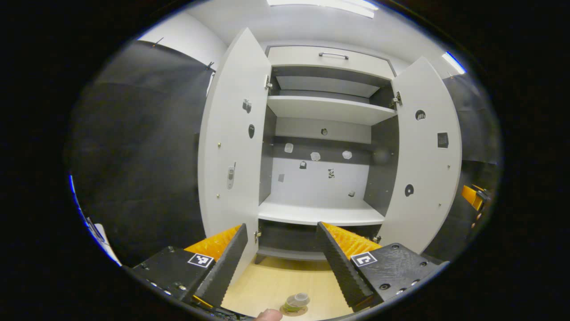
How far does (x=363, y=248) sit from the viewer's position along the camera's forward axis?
7.6cm

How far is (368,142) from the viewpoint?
61.4 centimetres

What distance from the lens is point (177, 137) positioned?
733 mm

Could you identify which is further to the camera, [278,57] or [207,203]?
[278,57]

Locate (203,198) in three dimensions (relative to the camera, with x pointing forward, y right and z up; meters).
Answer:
(0.189, -0.126, -0.063)

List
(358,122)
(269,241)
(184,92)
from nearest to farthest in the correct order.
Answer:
(269,241), (358,122), (184,92)

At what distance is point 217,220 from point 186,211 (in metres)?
0.857

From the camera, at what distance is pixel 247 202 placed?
1.160 feet

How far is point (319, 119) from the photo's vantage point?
2.081 ft

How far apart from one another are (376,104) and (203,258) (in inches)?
30.34

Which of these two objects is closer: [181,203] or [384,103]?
[384,103]

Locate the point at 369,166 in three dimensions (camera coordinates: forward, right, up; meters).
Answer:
(0.610, 0.418, -0.026)

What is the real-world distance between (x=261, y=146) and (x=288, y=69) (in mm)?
361

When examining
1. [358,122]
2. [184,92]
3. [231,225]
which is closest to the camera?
[231,225]

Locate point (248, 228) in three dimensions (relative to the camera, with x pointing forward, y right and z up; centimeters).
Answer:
(36.0, -10.4, -21.4)

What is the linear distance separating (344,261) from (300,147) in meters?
0.610

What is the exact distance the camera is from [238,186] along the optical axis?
0.303m

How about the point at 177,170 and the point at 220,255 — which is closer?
the point at 220,255

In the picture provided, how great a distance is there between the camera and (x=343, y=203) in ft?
1.924

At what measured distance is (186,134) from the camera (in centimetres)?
80.4

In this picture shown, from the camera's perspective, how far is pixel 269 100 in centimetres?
44.5

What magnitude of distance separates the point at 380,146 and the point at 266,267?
2.569 feet

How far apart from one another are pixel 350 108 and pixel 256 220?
55.1 centimetres
